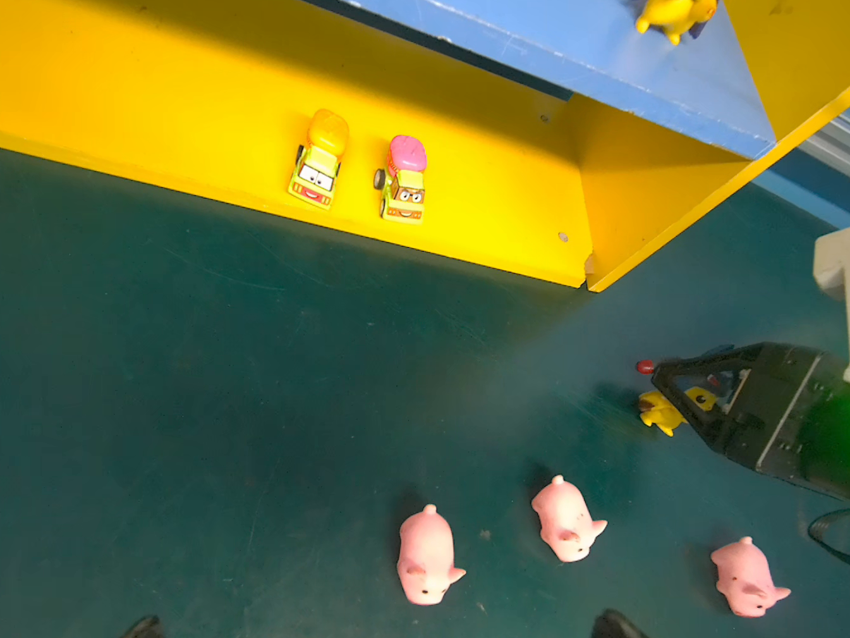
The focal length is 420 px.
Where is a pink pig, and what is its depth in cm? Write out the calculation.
Pixel: (425, 556)
Opposite edges: (398, 566), (452, 546)
Apparent size = sqrt((452 - 398)^2 + (566 - 546)^2) = 58 px
True size ≈ 3.1 cm
Depth = focal length * true size / apparent size = 420 * 3.1 / 58 = 22.4 cm
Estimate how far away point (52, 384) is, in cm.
22.0
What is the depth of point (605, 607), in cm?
27.5
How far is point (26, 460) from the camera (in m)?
0.207
